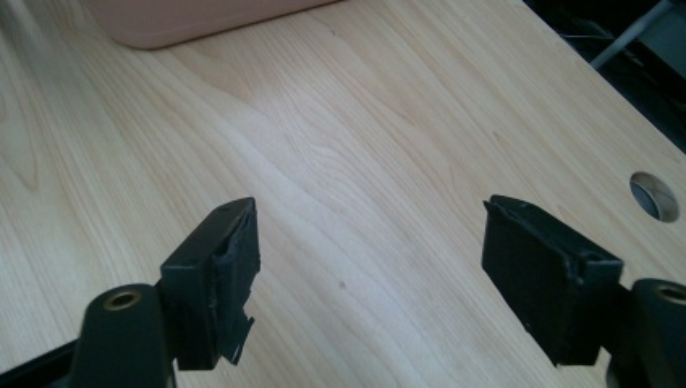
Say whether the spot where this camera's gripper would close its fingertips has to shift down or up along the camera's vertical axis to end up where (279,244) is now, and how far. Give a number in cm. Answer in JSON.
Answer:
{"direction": "down", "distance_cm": 2.1}

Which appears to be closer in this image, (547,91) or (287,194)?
(287,194)

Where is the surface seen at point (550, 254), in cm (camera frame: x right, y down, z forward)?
(4.3, 1.2, 7.1)

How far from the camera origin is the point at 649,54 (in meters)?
1.517

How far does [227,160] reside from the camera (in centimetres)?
21.9

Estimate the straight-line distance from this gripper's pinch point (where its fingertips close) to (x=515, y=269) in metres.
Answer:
0.044

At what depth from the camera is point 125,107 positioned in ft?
0.711

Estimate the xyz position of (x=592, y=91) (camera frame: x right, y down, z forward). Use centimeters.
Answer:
(25.2, -10.4, 34.8)

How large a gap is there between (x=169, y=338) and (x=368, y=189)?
7.21 inches

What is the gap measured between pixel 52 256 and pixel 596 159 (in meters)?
0.396

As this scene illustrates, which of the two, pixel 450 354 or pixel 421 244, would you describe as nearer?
pixel 450 354

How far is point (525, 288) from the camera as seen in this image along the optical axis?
0.081m

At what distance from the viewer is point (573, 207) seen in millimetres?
274

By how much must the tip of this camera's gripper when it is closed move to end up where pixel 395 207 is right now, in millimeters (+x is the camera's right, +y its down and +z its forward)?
(27, 0, 122)

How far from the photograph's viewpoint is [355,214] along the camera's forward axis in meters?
0.225

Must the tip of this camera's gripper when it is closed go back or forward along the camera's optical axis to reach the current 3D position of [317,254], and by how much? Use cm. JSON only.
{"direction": "forward", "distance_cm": 9.5}

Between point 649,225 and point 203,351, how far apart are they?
1.169 feet

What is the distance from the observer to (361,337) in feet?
0.633

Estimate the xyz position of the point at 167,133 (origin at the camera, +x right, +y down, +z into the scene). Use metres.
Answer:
(-0.108, -0.038, 0.217)

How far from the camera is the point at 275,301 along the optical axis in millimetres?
190

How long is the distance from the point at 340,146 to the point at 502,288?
171 mm

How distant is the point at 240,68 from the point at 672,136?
6.291 ft

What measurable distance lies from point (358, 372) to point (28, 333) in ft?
0.511

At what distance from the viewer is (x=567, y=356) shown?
0.070 metres

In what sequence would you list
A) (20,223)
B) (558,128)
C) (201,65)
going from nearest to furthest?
(20,223) → (201,65) → (558,128)

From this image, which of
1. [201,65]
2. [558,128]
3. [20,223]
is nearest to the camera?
[20,223]
